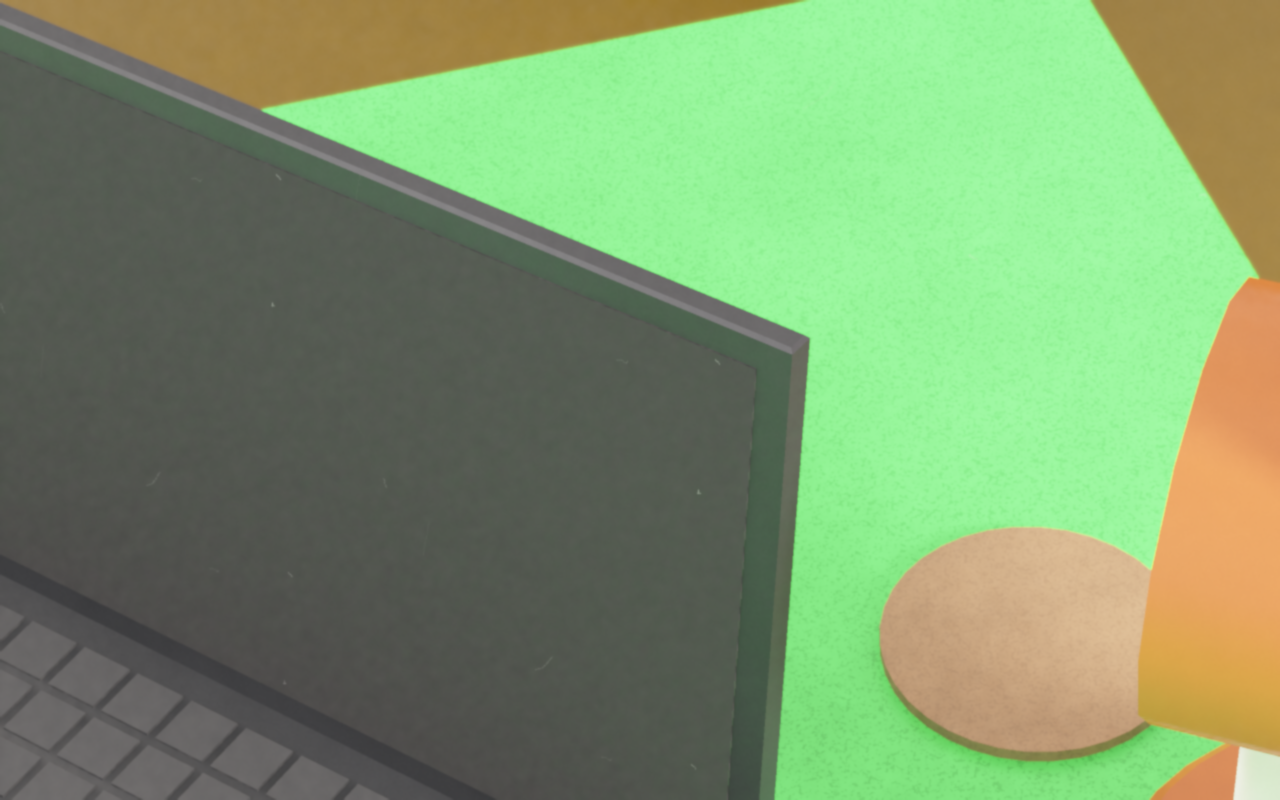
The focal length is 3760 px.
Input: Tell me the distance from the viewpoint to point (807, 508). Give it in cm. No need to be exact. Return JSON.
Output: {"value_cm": 110}
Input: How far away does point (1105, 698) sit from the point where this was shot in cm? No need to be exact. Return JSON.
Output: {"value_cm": 103}
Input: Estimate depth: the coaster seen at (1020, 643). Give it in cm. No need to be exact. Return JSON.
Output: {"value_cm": 105}
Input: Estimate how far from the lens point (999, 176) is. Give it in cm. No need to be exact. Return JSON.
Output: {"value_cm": 120}
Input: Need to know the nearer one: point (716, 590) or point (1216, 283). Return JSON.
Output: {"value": "point (716, 590)"}
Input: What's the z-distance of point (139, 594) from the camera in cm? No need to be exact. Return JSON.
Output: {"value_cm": 104}
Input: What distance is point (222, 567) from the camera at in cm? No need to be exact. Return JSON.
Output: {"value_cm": 101}
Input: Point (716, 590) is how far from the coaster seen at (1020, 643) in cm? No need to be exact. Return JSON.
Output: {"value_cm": 17}
